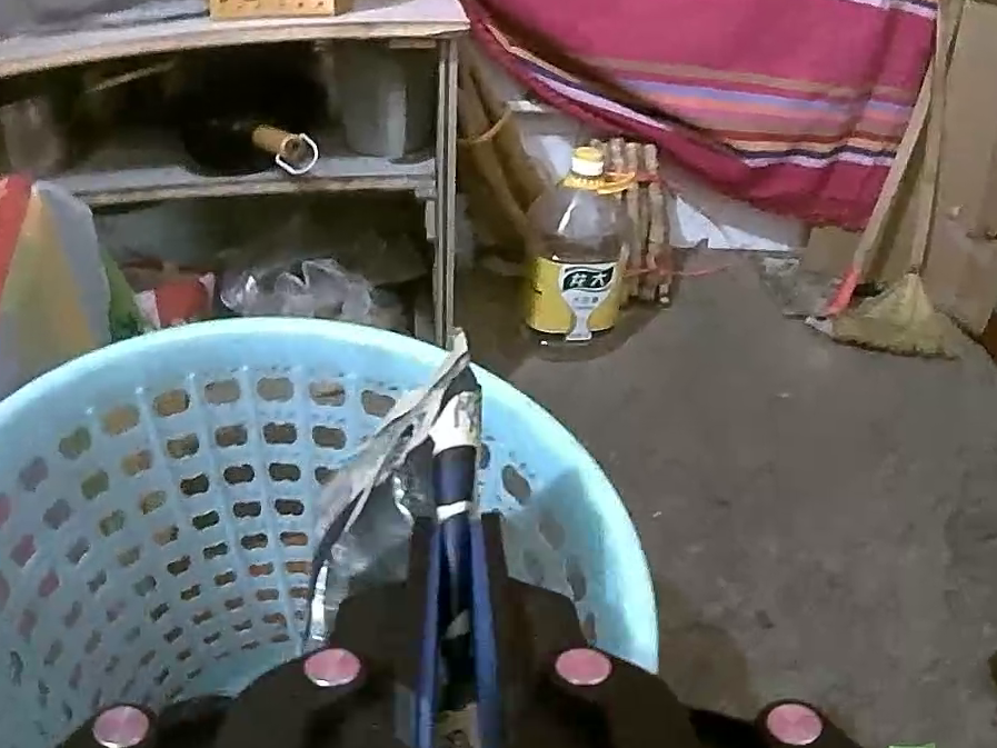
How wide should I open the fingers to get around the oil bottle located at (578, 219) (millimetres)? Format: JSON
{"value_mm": 143}
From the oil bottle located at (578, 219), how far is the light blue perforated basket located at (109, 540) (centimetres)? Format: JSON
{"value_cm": 86.2}
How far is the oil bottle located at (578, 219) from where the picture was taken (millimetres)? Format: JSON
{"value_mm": 1012}
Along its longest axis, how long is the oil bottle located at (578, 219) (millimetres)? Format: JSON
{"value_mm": 308}
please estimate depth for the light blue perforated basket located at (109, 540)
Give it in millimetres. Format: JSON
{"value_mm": 282}
